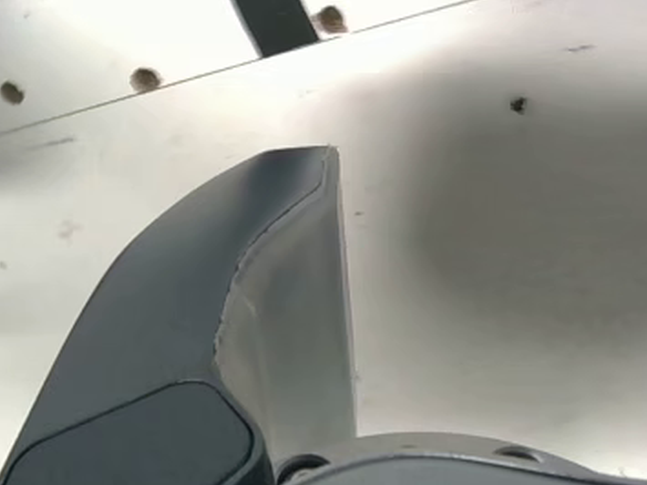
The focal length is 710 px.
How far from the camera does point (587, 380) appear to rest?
0.265 metres

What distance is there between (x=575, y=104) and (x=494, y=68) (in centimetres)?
2.5

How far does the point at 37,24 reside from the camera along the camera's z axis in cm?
22.0

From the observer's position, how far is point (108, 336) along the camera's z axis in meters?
0.083

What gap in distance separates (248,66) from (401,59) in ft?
0.152

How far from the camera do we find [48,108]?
9.44 inches

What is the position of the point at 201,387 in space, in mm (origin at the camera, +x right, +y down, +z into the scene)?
(-13, 15, 75)

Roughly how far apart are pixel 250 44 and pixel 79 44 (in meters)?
0.057

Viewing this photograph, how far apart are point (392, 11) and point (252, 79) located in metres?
0.048

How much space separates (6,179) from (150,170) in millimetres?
61

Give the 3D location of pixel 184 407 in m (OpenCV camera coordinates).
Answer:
(-0.014, 0.017, 0.073)

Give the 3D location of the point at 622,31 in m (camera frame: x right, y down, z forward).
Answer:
(0.078, -0.055, 0.183)

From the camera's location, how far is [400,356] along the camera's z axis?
0.279 meters

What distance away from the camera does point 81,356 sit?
3.18 inches

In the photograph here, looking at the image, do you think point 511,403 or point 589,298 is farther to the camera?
point 511,403

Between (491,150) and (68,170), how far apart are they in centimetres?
14.8

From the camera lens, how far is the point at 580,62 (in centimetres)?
19.1

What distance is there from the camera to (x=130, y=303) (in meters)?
0.087

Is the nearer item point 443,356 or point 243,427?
point 243,427

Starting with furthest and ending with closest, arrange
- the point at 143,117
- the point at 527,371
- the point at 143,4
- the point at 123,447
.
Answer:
the point at 527,371, the point at 143,117, the point at 143,4, the point at 123,447

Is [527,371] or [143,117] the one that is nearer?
[143,117]

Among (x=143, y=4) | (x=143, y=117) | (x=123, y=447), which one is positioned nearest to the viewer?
(x=123, y=447)

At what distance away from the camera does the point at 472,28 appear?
191 mm
